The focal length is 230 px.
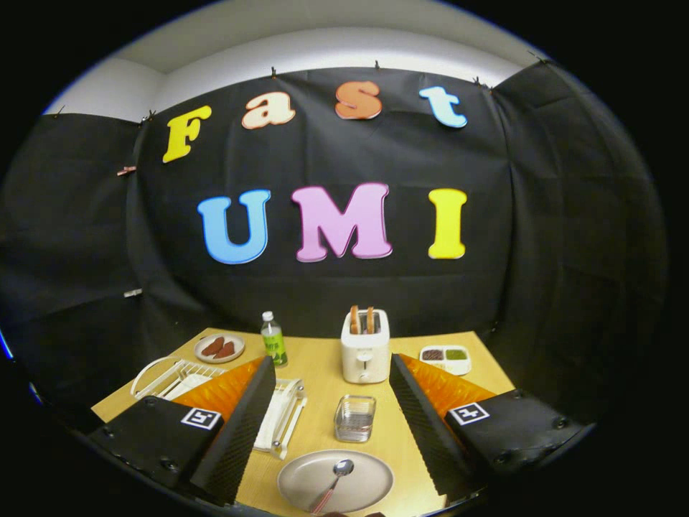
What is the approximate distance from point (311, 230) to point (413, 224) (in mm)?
368

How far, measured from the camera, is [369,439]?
1.105ft

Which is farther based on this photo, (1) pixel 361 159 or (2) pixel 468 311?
(2) pixel 468 311

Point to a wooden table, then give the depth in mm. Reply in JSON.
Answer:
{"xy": [320, 373], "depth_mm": 592}

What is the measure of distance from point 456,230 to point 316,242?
1.759ft

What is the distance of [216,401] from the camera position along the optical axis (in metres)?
0.077

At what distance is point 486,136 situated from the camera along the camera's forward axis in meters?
0.779

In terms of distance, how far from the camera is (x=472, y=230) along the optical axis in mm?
831

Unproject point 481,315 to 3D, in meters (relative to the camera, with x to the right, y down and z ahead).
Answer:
(0.607, 0.278, 0.878)

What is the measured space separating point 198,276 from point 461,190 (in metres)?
1.135

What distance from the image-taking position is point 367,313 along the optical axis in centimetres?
62.6

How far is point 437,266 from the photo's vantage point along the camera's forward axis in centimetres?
84.4

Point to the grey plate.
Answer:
(363, 487)

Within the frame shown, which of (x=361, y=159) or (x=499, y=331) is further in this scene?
(x=499, y=331)

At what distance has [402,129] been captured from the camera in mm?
782

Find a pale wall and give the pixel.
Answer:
[327, 50]

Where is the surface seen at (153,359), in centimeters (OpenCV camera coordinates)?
(-93.7, 56.0, 75.8)

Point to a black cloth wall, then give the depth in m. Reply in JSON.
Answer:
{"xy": [327, 286], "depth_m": 0.845}

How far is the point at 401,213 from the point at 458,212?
23.5 cm

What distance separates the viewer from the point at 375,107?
30.29 inches
